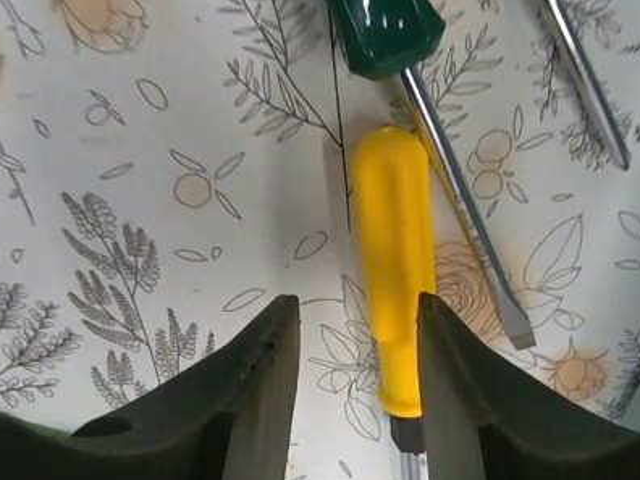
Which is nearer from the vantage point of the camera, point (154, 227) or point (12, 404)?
point (154, 227)

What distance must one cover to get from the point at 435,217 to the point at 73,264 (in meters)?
0.10

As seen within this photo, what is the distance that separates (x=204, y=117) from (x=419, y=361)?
0.07 m

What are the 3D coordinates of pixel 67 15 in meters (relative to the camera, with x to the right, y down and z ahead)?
(-0.055, -0.049, 0.139)

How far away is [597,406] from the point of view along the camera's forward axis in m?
0.21

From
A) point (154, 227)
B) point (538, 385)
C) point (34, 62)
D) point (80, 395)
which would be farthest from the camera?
point (80, 395)

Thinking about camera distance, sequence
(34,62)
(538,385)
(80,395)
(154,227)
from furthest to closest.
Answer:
(80,395)
(154,227)
(34,62)
(538,385)

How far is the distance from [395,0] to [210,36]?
0.04 meters

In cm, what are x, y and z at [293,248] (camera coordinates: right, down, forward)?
(-0.7, 0.2, 17.1)

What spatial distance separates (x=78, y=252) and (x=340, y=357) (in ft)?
0.26

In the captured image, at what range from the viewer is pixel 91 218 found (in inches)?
6.42

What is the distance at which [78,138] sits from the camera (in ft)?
0.50

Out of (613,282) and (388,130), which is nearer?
(388,130)

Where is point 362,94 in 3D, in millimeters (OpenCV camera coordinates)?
(10, -35, 151)

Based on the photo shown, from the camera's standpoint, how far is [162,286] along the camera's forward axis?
0.17 meters

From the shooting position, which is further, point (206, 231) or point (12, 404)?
point (12, 404)

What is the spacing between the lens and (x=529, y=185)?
0.17 metres

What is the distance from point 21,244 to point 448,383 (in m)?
0.12

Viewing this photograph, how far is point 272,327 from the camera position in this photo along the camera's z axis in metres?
0.12

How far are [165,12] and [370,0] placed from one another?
0.05 metres

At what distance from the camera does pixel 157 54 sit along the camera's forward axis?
144 mm

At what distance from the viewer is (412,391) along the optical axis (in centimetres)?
17.6

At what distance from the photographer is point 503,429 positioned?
6.9 cm
